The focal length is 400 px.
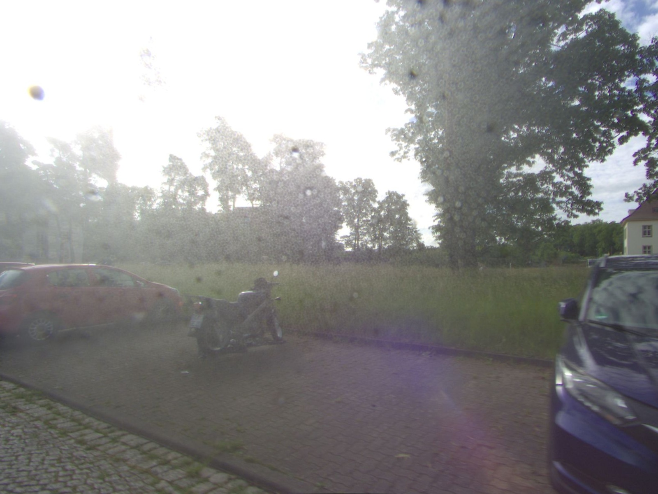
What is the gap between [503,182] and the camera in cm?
2882

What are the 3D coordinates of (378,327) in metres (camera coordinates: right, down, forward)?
(0.96, 1.49, 7.75)

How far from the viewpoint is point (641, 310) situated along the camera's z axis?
3.73m

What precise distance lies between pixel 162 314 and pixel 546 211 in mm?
27646

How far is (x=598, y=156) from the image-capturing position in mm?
25867

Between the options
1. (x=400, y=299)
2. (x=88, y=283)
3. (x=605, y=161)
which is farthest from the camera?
(x=605, y=161)

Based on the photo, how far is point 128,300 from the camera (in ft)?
29.9

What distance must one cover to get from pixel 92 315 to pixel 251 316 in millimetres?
3925

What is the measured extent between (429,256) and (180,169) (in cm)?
5097

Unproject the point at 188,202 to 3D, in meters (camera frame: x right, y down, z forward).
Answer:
(-25.91, -7.91, 75.86)

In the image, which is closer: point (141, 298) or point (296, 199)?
point (141, 298)

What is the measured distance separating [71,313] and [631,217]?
93.6 m

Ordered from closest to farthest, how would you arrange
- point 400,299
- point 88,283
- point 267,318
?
point 267,318 → point 400,299 → point 88,283

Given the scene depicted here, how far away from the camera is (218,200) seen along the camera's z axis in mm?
60484

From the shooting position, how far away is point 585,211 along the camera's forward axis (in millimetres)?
25729

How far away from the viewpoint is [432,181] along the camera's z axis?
28704 millimetres

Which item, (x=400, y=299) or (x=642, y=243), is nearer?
(x=400, y=299)

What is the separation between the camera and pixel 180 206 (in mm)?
79416

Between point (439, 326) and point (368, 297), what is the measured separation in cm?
159

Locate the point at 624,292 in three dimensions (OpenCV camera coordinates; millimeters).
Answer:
(2733, 400, 3636)

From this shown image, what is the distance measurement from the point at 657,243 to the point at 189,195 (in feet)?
290

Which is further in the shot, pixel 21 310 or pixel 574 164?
pixel 574 164

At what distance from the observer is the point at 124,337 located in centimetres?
836
